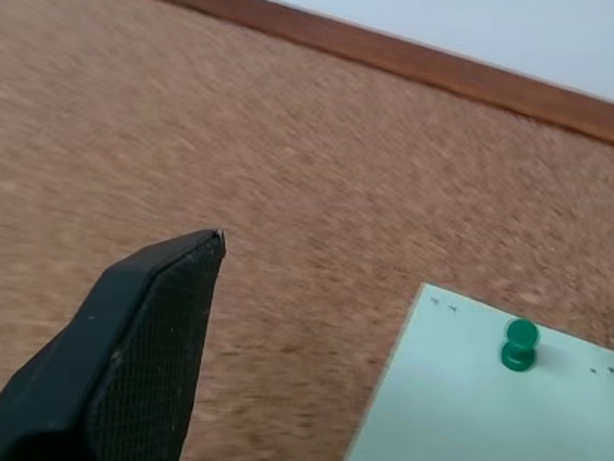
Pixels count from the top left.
Relative to the camera, the green note at [492, 433] sits at a depth of 12 cm.
The surface at [161, 400] has a depth from the camera of 8 cm.
A string stretched from the green note at [492, 433] to the surface at [538, 431] would measure 1 cm.
The picture puts the surface at [330, 184] at a depth of 16 cm.
Looking at the surface at [266, 302] and the surface at [283, 460], what sits nearer the lens is the surface at [283, 460].
A string stretched from the surface at [161, 400] to the surface at [330, 184] would measure 9 cm.
The surface at [538, 431] is at a depth of 12 cm.
In camera coordinates, the surface at [568, 333] has a depth of 13 cm.
